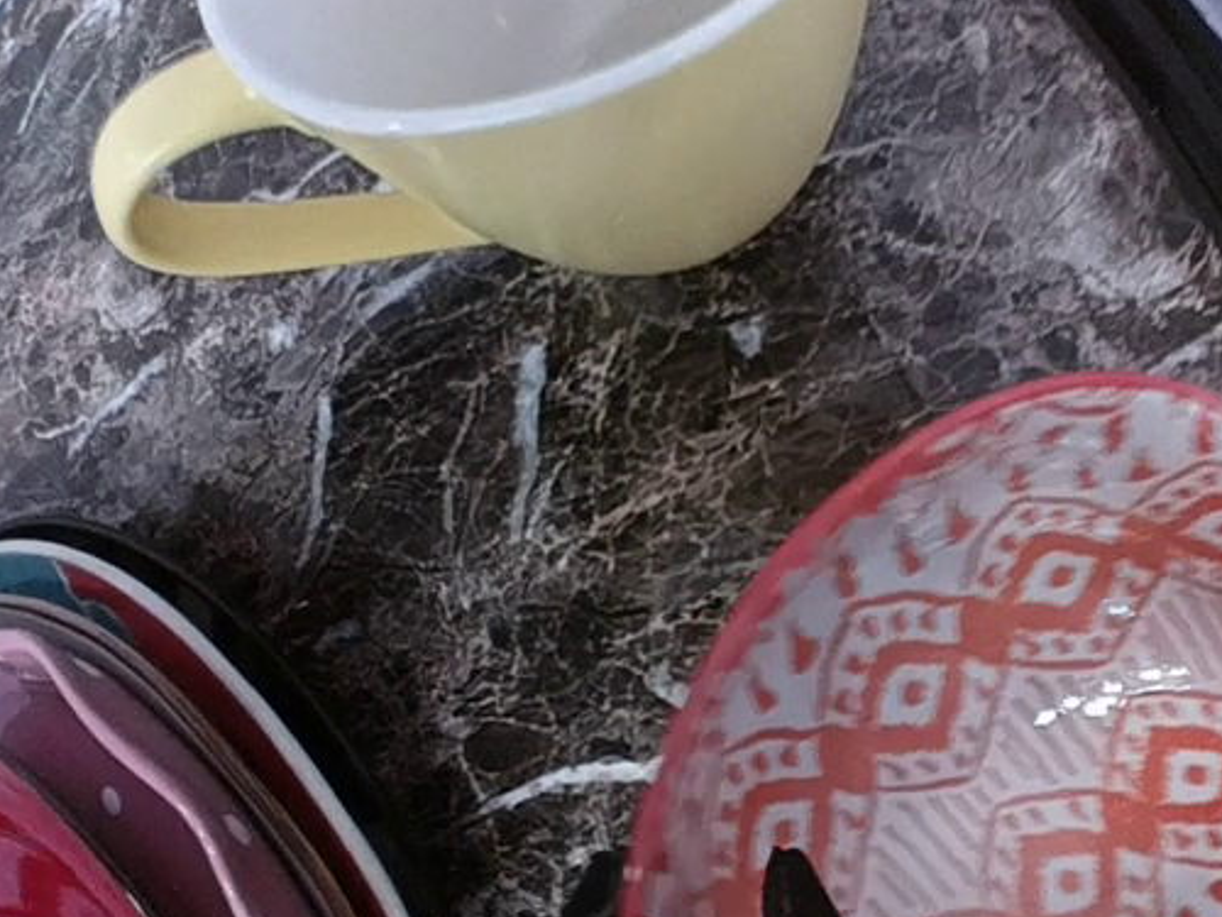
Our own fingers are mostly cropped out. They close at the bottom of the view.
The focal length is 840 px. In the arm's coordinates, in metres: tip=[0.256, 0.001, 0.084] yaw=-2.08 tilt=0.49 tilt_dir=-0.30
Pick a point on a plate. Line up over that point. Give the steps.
Plate: at (1059, 690)
Spot straight below the gripper: (741, 726)
Offset right in the image ≈ 0.053 m
Offset up in the image ≈ 0.017 m
Image right, in the arm's axes = (cos(yaw), sin(yaw)) = (cos(-2.08), sin(-2.08)) = (-0.487, -0.873)
Image up, in the arm's axes = (-sin(yaw), cos(yaw)) = (0.873, -0.487)
Move = offset right × image right + offset up × image up = 0.053 × (-0.487, -0.873) + 0.017 × (0.873, -0.487) = (-0.011, -0.055) m
Target = tip + move = (0.256, 0.001) + (-0.011, -0.055) = (0.245, -0.054) m
Length of the move = √((-0.011)² + (-0.055)²) = 0.056 m
Lined up already (within 0.02 m)? 0.056 ≥ 0.02, so no
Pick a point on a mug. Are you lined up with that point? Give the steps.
Mug: at (472, 55)
Spot straight below the gripper: (741, 726)
Offset right in the image ≈ -0.044 m
Offset up in the image ≈ 0.126 m
Image right, in the arm's axes = (cos(yaw), sin(yaw)) = (cos(-2.08), sin(-2.08)) = (-0.487, -0.873)
Image up, in the arm's axes = (-sin(yaw), cos(yaw)) = (0.873, -0.487)
Move = offset right × image right + offset up × image up = -0.044 × (-0.487, -0.873) + 0.126 × (0.873, -0.487) = (0.131, -0.023) m
Target = tip + move = (0.256, 0.001) + (0.131, -0.023) = (0.387, -0.022) m
Length of the move = √(0.131² + (-0.023)²) = 0.133 m
Lined up (within 0.02 m)? 0.133 ≥ 0.02, so no
